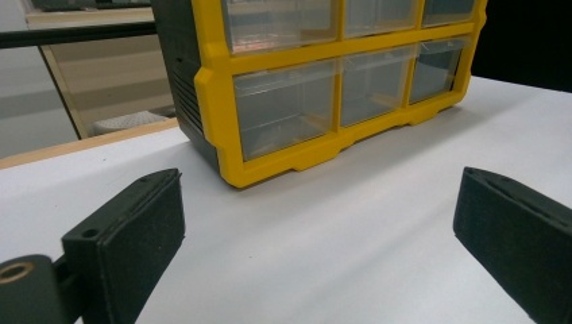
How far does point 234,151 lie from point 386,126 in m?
0.21

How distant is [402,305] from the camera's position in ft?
0.57

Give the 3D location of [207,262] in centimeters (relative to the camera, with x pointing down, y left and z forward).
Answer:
(7.1, 5.5, 20.5)

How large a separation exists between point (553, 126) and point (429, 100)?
0.15 meters

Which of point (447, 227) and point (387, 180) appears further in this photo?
point (387, 180)

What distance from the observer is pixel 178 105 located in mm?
326

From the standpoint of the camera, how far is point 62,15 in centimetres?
106.1

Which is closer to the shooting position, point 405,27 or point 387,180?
point 387,180

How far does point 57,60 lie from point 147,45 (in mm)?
330

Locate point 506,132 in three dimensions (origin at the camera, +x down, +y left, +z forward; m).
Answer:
(-0.036, -0.280, 0.367)

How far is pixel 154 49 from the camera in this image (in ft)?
4.14

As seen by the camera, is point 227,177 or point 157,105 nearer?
point 227,177

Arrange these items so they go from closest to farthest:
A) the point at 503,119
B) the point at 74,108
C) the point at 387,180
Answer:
the point at 387,180
the point at 503,119
the point at 74,108

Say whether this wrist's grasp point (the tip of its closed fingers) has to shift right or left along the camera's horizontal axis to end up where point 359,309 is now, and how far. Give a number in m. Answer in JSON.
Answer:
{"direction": "right", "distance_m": 0.033}

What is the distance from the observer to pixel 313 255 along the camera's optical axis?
0.683ft

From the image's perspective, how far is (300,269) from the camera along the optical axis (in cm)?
19.8

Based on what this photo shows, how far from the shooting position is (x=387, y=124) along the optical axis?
365mm

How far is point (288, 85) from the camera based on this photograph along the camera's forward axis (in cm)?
25.1

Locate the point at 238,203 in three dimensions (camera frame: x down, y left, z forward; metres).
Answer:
(0.037, 0.043, 0.263)

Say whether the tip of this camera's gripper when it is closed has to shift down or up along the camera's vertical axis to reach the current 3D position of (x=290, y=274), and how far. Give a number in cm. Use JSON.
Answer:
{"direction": "down", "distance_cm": 6.9}

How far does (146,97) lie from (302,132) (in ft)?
4.06

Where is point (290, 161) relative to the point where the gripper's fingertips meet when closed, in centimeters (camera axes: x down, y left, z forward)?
(-0.7, 0.6, 17.5)

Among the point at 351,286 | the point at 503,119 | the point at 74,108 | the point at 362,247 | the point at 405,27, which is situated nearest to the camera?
the point at 351,286

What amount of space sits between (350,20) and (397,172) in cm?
15.6

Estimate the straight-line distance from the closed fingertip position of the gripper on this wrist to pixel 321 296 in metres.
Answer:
0.10

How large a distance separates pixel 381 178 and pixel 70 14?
52.41 inches

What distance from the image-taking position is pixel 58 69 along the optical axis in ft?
3.58
